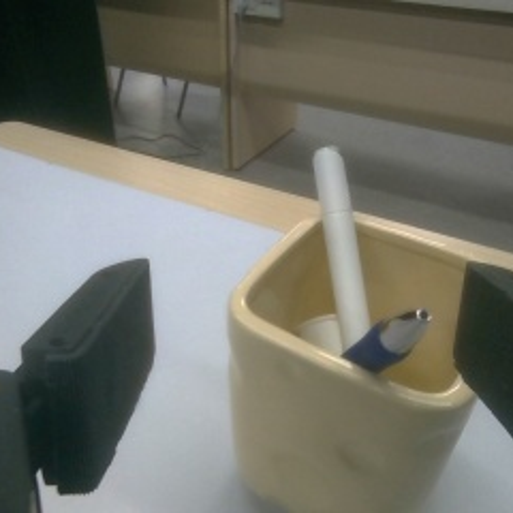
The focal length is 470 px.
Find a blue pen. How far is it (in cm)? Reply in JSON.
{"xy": [381, 349], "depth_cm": 12.6}
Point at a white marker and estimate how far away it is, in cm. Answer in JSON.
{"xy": [340, 231], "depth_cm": 19.3}
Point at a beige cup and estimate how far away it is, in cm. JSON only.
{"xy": [347, 432], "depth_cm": 14.6}
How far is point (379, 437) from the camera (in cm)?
14.0
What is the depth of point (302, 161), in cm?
205.5
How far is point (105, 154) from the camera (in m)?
0.54
